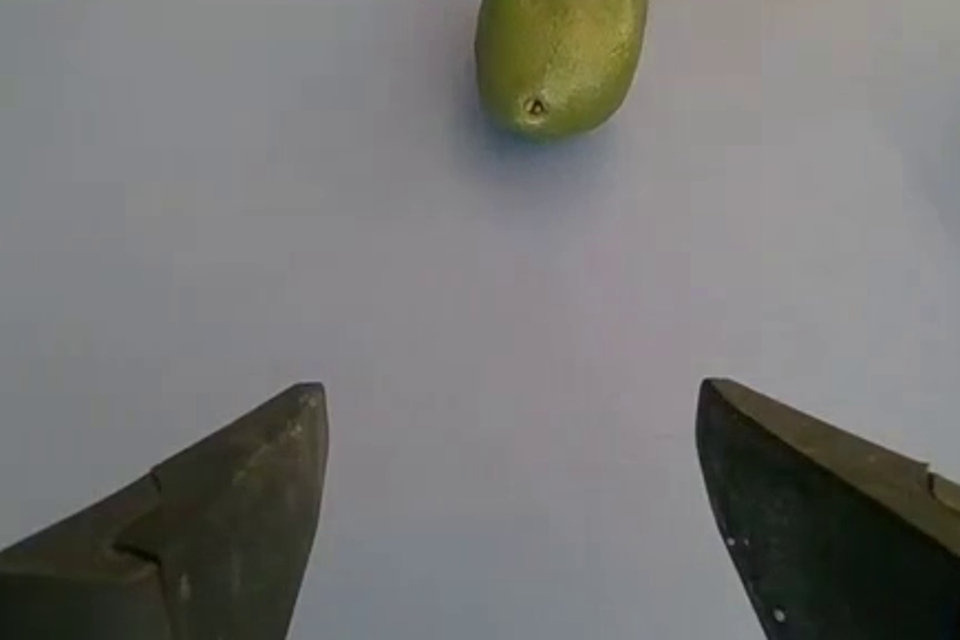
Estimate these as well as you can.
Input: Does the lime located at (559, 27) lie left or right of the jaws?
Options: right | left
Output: right
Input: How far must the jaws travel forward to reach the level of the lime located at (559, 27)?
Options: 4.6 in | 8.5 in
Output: 4.6 in
